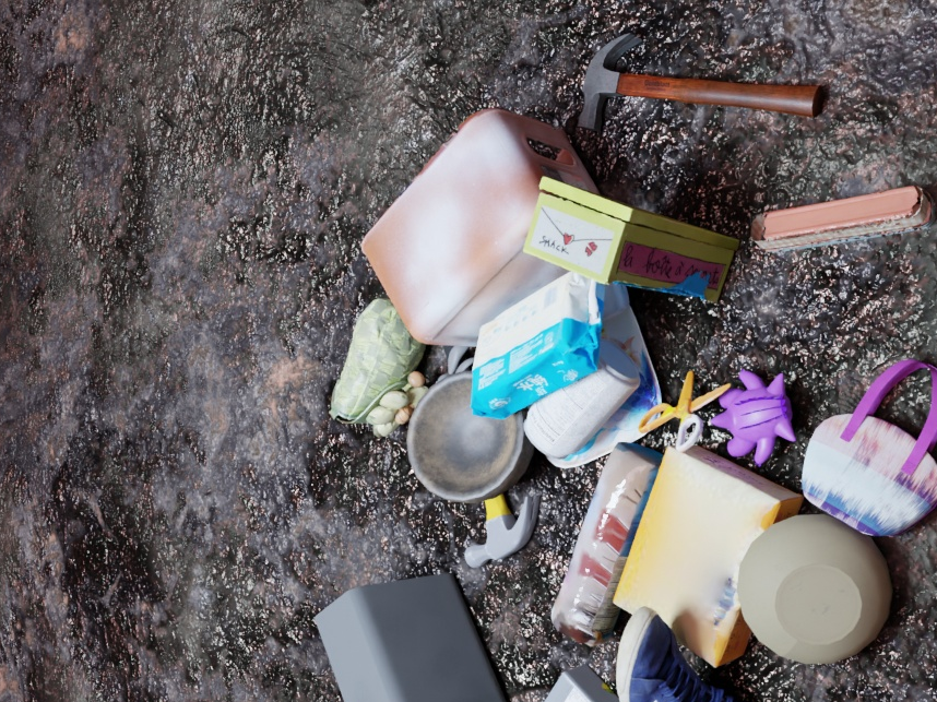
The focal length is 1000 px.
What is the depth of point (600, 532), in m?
1.11
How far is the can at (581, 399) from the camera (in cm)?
115.2
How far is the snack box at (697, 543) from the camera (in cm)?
107.6
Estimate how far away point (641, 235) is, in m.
1.01
